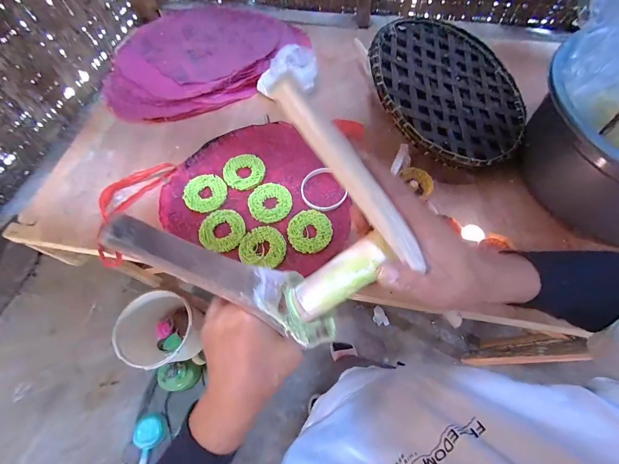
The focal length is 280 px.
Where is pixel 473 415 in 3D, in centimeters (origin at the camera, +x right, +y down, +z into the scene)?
(13.4, 14.9, 22.5)

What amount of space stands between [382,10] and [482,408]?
41.60 inches

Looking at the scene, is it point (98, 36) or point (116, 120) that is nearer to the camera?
point (116, 120)

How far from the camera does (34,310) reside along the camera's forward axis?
2.199ft

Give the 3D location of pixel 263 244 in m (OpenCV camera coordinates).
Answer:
(-0.080, 0.022, 0.479)

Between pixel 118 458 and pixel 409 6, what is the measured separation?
1.84m

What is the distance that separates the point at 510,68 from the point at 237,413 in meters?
0.91

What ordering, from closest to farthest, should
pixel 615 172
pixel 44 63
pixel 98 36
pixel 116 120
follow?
pixel 615 172 → pixel 116 120 → pixel 44 63 → pixel 98 36

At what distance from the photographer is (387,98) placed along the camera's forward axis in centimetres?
47.4

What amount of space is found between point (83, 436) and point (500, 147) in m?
1.40

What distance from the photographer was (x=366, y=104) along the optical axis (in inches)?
24.12

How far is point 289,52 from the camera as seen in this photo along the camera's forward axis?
0.59 m

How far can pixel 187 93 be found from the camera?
636mm

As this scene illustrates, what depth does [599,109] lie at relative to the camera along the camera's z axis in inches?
17.10

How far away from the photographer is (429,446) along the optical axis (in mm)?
224

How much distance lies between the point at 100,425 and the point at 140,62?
114.3 cm

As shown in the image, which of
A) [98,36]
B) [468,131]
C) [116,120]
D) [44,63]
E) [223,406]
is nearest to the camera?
[223,406]

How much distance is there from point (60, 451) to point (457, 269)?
1.22 m

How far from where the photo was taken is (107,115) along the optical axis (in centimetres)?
61.9

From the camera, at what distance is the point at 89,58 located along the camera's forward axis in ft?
2.59

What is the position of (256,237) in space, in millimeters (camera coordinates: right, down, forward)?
(-92, 10, 483)

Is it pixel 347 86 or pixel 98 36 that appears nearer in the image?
pixel 347 86

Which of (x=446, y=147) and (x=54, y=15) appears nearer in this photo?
(x=446, y=147)
